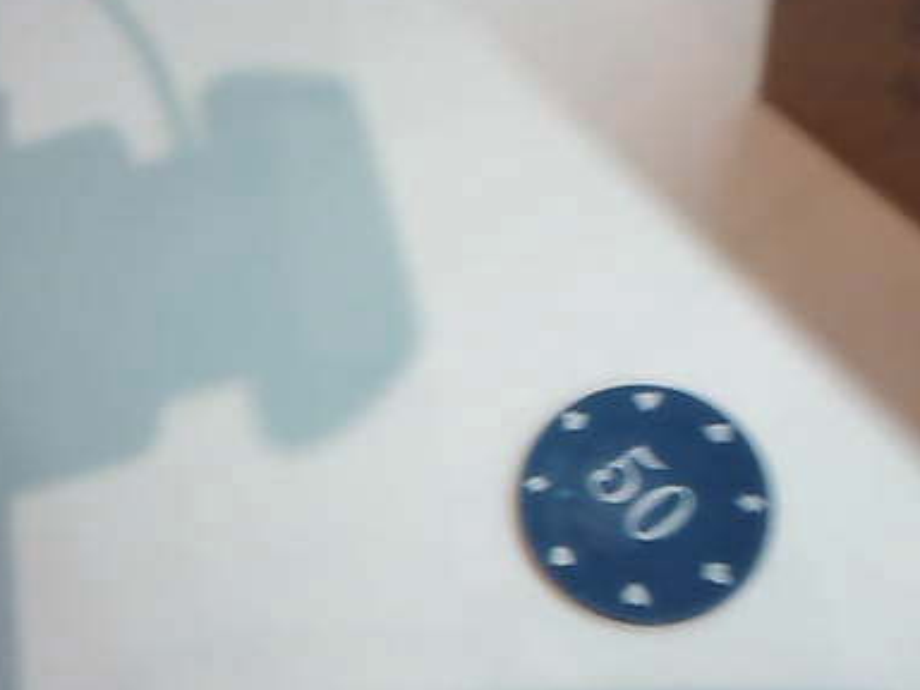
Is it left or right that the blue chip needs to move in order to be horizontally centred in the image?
left

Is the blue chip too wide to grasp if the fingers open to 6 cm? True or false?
false

